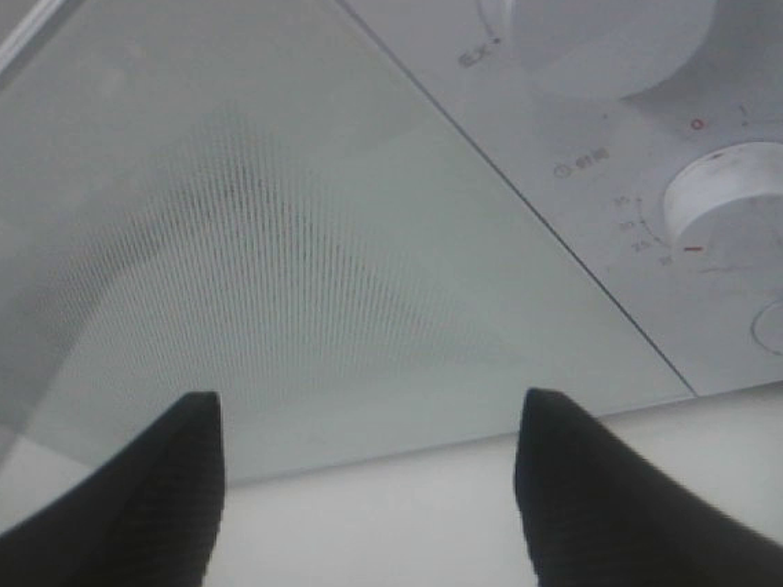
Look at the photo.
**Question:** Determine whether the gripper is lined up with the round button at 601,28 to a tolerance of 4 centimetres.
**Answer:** nope

